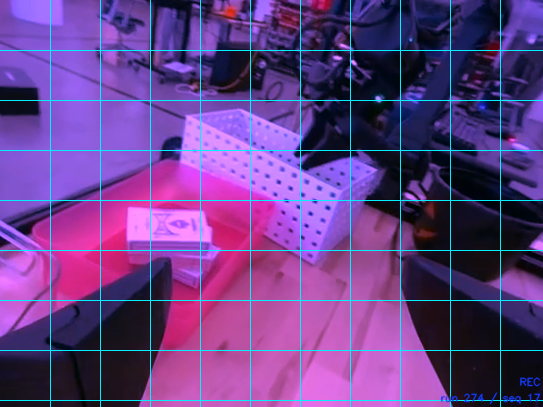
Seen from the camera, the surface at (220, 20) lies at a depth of 478 centimetres.
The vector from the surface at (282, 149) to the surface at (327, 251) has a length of 21 centimetres.
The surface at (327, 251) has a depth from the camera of 56 centimetres.
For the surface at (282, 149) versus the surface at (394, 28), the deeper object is the surface at (282, 149).
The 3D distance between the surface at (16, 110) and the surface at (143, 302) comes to 333 centimetres.
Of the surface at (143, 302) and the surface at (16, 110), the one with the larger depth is the surface at (16, 110).
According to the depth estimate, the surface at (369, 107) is 49 centimetres from the camera.
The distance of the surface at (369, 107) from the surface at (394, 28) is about 10 centimetres.
